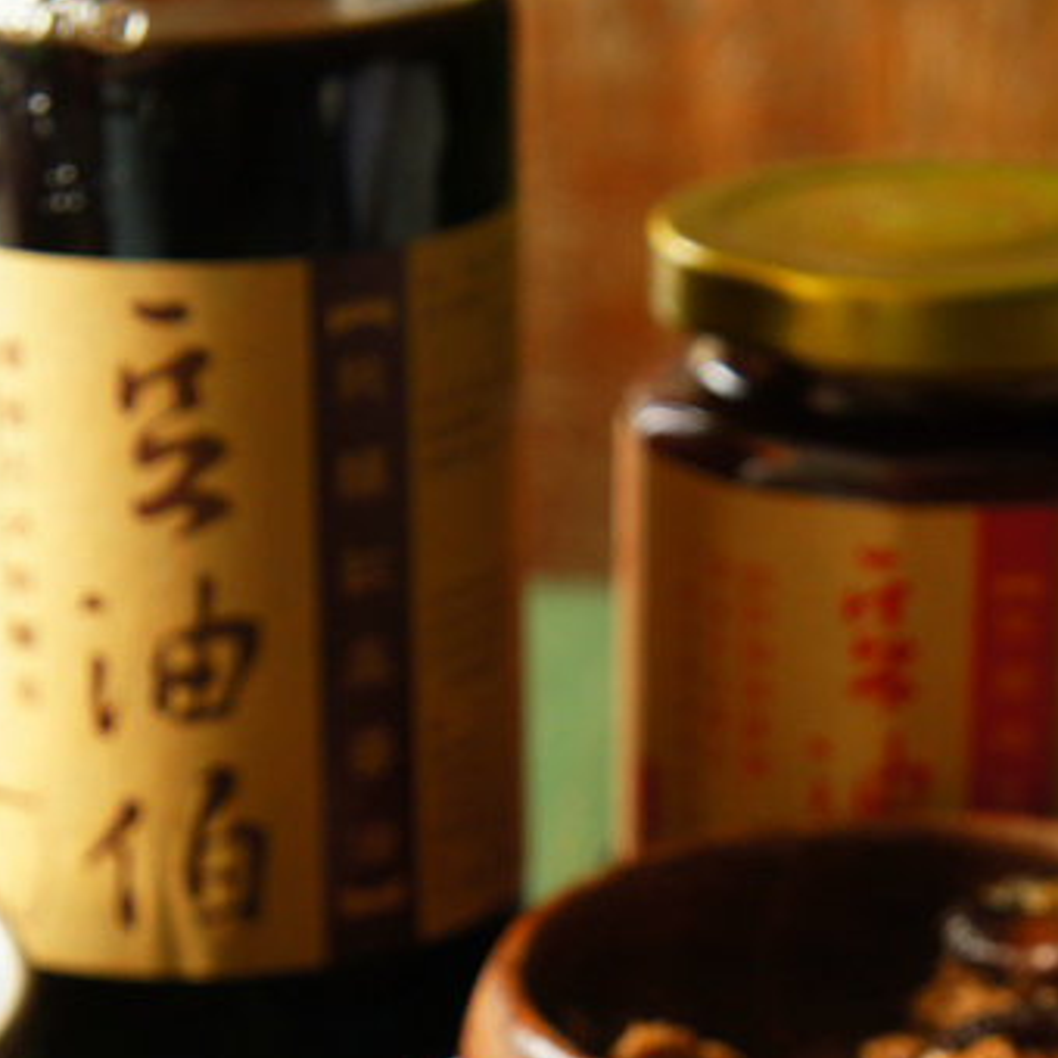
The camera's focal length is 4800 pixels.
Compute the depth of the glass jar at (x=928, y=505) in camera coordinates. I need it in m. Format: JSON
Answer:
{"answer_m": 0.584}
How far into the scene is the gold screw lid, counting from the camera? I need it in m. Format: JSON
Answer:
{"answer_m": 0.591}
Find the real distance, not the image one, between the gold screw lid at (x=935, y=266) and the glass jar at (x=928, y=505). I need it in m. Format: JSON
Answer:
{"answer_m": 0.031}
